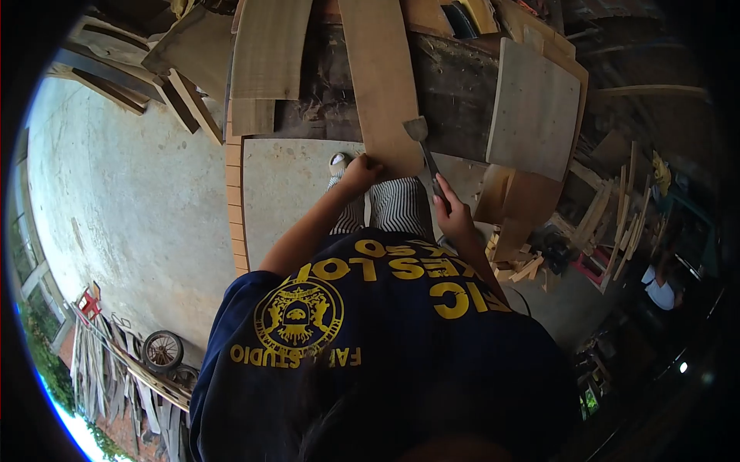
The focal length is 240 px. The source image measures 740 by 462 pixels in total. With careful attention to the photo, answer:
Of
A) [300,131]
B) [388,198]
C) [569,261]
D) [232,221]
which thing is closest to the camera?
[300,131]

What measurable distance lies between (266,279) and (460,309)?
26.0cm

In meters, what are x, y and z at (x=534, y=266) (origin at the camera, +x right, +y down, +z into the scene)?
(1.342, 0.291, 1.620)

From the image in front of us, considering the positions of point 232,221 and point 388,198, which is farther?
point 388,198

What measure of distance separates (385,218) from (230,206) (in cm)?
42.8

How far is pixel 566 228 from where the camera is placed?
115.5 cm

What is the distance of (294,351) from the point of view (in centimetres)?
16.9

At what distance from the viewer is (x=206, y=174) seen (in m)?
1.177

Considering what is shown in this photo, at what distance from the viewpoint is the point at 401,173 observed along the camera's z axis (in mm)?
525

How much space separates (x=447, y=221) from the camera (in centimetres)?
46.2

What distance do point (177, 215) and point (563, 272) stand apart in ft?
10.811

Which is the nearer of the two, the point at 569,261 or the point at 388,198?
the point at 388,198

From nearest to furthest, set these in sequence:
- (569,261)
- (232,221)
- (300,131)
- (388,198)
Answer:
(300,131) → (232,221) → (388,198) → (569,261)

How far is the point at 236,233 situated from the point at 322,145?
77.6 cm

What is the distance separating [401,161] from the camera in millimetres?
500

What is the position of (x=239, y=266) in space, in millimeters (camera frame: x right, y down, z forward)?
(-390, 102, 610)

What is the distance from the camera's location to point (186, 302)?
159.3 cm

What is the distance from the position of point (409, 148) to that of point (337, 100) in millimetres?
186

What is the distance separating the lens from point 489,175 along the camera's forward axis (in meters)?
0.531

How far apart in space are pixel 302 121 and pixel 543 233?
163.3cm

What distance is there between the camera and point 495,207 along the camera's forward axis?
57.0 centimetres

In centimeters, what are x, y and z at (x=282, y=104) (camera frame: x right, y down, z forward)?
(-19.1, -27.1, 42.5)
